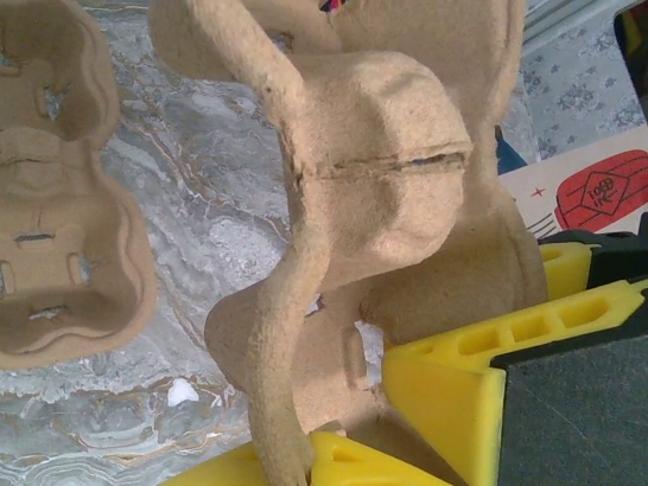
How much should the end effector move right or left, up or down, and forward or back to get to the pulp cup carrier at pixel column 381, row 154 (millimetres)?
right by 14 / up by 57 / forward by 13

